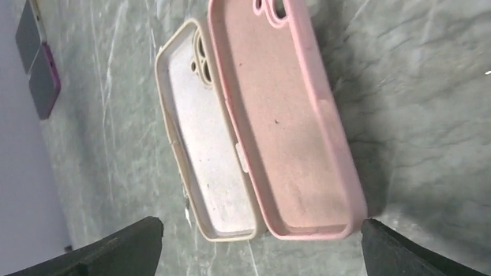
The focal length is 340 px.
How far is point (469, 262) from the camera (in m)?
0.141
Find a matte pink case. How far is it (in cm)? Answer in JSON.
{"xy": [287, 128], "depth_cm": 19.6}
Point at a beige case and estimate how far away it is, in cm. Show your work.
Location: (209, 144)
Edge pixels: (173, 34), (234, 240)
Apparent size = √((234 - 173)² + (240 - 34)²) = 215 px
True size ≈ 15.4 cm
Distance from the camera = focal length × true size / apparent size = 340 × 15.4 / 215 = 24.4 cm
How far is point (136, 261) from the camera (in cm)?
12.2
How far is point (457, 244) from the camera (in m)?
0.143
